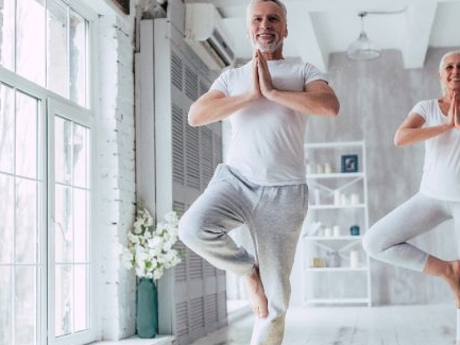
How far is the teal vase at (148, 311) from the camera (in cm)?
421.1
